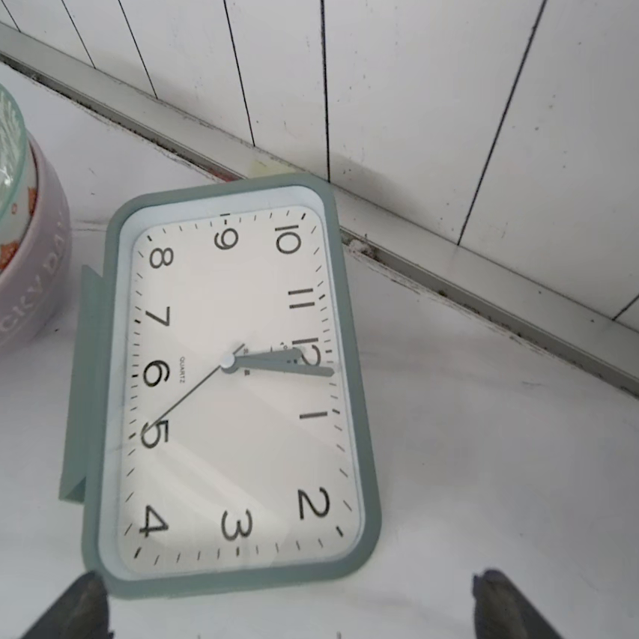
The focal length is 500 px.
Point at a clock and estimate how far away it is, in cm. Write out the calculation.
Position in the image: (217, 431)
Endpoints: (176, 191), (233, 589)
Size in pixels = √((233 - 176)² + (589 - 191)²) = 402 px
Actual size ≈ 14.4 cm
Depth = focal length · actual size / size in pixels = 500 · 14.4 / 402 = 17.9 cm
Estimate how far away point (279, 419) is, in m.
0.18
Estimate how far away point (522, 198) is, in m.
0.21
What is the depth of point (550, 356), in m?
0.22
